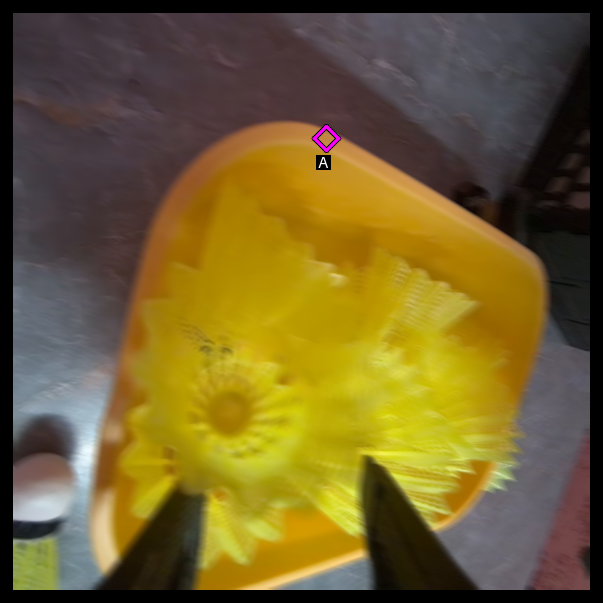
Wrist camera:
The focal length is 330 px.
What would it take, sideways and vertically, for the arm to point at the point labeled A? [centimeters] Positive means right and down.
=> (1.3, -8.4)
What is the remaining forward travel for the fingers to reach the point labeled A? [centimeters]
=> 4.9
